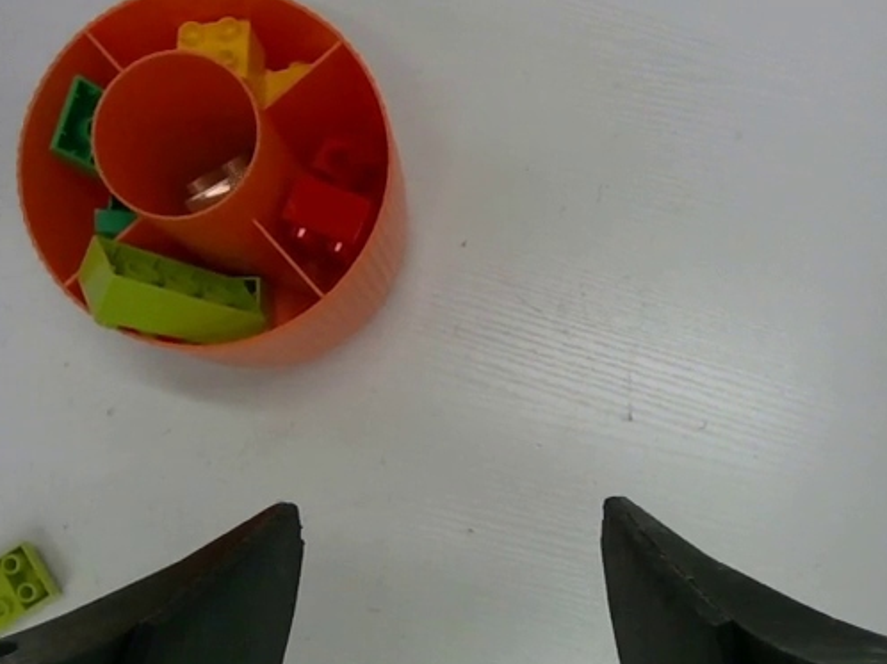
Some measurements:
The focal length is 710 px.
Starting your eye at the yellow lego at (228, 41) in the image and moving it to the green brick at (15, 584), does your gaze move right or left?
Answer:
left
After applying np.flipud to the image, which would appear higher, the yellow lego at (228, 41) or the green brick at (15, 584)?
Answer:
the green brick
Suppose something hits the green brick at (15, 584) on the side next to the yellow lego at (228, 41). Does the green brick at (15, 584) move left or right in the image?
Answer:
left
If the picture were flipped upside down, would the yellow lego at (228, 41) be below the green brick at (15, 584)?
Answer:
yes
